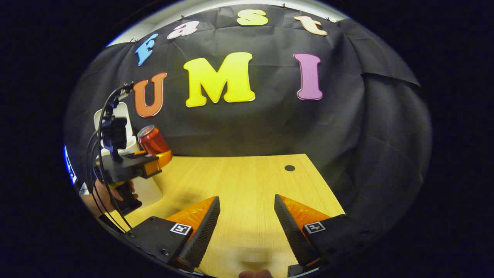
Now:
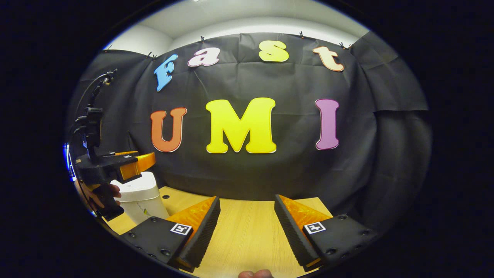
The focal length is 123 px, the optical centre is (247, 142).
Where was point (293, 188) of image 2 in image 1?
[278, 141]
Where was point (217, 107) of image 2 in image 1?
[194, 65]
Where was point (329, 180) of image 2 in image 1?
[315, 134]
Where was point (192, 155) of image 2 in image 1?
[172, 113]
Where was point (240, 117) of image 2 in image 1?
[216, 70]
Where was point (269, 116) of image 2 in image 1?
[245, 67]
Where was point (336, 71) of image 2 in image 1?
[319, 34]
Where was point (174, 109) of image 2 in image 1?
[154, 76]
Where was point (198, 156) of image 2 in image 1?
[178, 113]
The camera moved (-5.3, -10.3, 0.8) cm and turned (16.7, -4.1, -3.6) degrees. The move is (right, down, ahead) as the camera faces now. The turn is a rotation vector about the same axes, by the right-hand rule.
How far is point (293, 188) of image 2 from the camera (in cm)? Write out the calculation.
In image 1: (278, 141)
Lens distortion: too large to triangulate
Depth ~ 62.9 cm
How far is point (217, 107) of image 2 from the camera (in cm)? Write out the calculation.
In image 1: (194, 65)
Lens distortion: too large to triangulate
Depth ~ 60.1 cm
